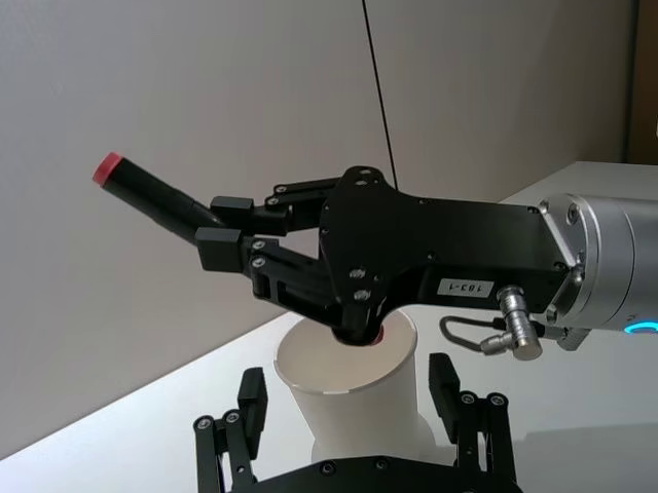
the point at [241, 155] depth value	43 cm
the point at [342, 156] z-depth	50 cm
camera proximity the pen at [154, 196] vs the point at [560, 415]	The pen at [154, 196]
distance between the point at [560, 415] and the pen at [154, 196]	31 cm
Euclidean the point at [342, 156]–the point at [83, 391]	38 cm
